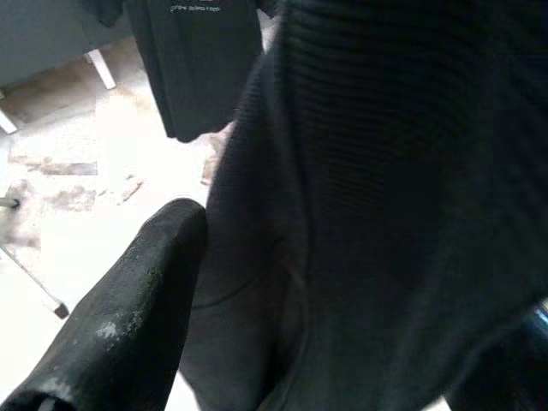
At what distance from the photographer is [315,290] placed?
95mm

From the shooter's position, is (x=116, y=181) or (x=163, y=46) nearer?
(x=163, y=46)

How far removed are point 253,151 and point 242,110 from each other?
1.2cm

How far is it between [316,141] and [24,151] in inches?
51.53

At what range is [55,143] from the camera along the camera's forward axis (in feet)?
3.639

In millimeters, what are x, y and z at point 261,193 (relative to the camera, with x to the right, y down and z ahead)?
(-3, -4, 86)

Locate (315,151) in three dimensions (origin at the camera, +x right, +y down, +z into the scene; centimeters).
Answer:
(0.8, -1.1, 6.6)

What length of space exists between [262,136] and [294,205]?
0.062 ft

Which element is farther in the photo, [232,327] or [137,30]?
[137,30]

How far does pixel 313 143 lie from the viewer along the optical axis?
0.071m

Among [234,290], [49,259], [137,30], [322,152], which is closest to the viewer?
[322,152]

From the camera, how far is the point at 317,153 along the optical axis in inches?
2.57

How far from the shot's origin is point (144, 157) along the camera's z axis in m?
1.070

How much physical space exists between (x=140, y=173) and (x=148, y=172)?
0.076 ft

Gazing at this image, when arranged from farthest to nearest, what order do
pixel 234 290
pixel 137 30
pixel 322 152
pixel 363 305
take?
pixel 137 30 → pixel 234 290 → pixel 363 305 → pixel 322 152

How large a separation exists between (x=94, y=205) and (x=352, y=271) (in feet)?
3.418

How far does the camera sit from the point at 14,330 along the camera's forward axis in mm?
818

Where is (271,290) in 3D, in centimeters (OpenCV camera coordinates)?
(-0.1, 2.6, 10.8)

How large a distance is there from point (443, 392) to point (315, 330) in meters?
0.037

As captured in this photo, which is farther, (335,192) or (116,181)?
(116,181)

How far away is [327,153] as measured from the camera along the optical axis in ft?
0.229

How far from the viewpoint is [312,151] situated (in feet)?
0.216

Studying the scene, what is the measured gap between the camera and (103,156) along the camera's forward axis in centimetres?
107.5
